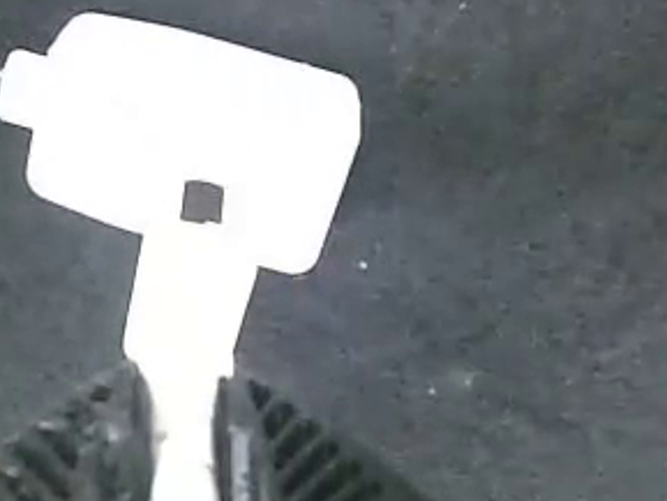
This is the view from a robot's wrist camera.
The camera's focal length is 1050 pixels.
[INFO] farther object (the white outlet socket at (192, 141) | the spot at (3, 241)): spot at (3, 241)
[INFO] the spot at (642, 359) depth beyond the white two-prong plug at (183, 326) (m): 0.068
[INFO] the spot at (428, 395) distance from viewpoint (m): 0.210
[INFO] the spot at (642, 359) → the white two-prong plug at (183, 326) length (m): 0.104
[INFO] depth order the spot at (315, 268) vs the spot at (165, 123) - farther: spot at (315, 268)
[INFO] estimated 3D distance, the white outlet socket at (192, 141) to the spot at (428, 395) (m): 0.080
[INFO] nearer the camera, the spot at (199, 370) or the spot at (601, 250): spot at (199, 370)
